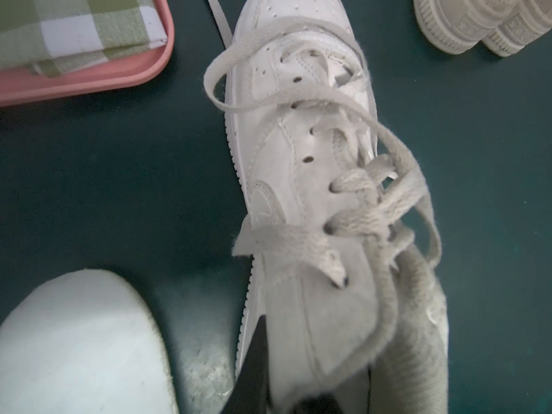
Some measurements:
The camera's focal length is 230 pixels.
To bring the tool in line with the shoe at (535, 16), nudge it right.
